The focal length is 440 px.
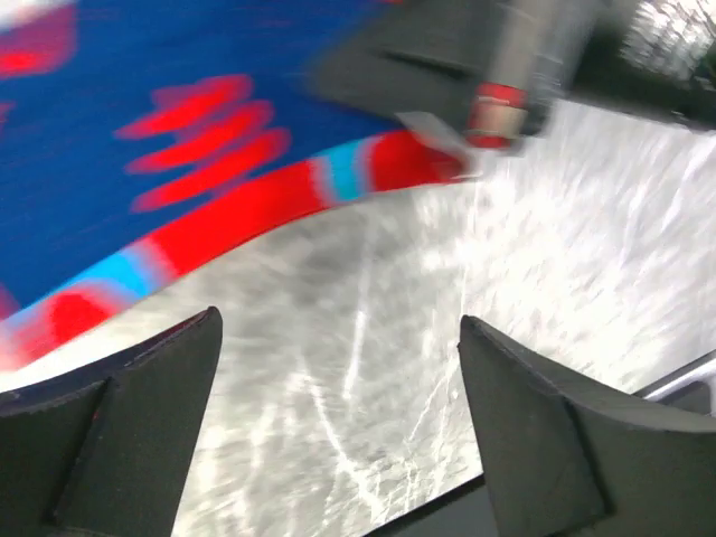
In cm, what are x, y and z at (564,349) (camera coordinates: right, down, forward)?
(16.5, 6.2, 34.6)

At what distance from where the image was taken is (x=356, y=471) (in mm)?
293

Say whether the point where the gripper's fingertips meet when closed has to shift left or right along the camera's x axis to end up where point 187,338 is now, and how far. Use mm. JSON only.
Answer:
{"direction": "left", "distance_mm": 41}

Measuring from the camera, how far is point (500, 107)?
0.437 ft

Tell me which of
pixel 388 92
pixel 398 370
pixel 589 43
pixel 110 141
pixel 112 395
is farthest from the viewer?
pixel 398 370

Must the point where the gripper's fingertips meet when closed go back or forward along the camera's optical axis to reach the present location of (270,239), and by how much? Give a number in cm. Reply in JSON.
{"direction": "forward", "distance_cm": 10.2}

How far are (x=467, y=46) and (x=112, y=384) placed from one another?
14.7cm

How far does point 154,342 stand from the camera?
0.365ft

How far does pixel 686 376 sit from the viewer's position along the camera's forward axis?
40.5 cm

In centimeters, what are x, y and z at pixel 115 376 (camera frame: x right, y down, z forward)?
(-4.9, 2.1, 8.9)

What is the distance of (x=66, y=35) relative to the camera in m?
0.19

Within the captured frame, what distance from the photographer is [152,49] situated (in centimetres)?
20.2

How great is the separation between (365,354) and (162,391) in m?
0.19

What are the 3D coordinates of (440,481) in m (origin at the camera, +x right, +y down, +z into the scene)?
(0.061, 0.154, 0.320)

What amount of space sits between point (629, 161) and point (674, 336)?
0.555ft

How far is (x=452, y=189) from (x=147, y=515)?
24.7 cm

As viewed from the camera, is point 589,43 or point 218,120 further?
point 218,120

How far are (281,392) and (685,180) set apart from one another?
37.4 cm

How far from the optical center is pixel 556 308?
33.7cm

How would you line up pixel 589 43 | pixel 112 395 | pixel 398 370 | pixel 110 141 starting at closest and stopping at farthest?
pixel 112 395 → pixel 589 43 → pixel 110 141 → pixel 398 370

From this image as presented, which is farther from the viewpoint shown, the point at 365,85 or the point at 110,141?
the point at 110,141

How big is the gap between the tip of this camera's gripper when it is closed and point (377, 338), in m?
0.14

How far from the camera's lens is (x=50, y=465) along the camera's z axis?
6.8 cm

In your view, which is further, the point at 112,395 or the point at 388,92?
the point at 388,92

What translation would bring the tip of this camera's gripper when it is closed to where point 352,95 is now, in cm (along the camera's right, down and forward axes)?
(0.4, -8.9, 2.7)

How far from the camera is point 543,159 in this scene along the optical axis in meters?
0.31

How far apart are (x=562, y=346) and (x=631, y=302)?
80 millimetres
